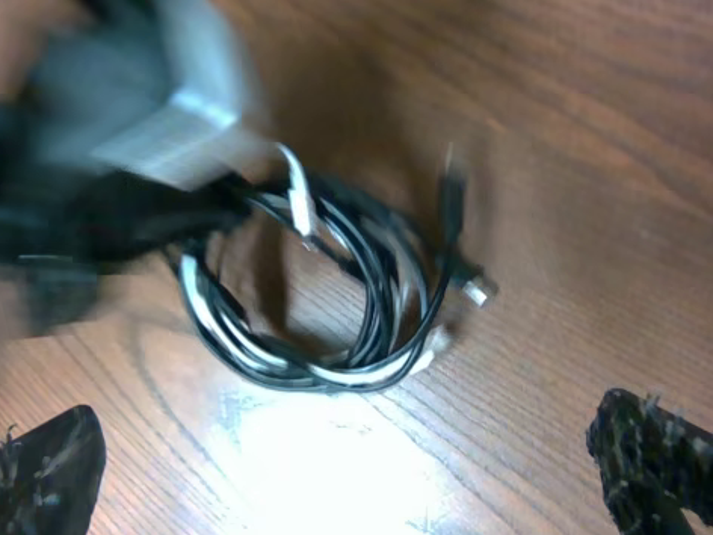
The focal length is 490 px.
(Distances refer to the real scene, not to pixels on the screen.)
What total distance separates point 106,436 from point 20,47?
321 mm

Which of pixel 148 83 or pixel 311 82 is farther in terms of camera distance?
pixel 311 82

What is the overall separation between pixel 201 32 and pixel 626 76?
217mm

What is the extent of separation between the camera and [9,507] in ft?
0.22

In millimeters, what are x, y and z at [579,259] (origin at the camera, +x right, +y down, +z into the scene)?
(112, -4, 252)

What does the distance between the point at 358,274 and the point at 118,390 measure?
0.19 meters

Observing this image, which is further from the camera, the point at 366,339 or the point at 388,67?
the point at 388,67

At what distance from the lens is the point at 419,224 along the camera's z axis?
10.92 inches

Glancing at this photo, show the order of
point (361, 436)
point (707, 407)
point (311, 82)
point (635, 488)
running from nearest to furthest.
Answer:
point (635, 488) < point (707, 407) < point (361, 436) < point (311, 82)

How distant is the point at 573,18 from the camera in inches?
10.35

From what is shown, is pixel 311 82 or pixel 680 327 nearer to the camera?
pixel 680 327

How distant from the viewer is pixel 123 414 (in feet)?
1.07

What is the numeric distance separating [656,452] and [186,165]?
0.469 feet

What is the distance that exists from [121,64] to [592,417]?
0.820 ft

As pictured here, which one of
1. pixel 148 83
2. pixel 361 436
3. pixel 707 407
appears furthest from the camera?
pixel 361 436

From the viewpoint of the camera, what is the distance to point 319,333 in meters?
0.29

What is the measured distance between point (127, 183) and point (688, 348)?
25.3cm

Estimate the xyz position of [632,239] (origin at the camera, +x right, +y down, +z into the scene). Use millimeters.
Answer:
(135, -14, 246)

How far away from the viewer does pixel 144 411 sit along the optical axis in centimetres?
32.2

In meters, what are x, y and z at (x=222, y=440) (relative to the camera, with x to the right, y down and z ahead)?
(-0.084, 0.108, 0.302)

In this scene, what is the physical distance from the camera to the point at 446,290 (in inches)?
10.63

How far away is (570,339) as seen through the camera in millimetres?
250

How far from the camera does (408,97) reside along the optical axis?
0.29 metres
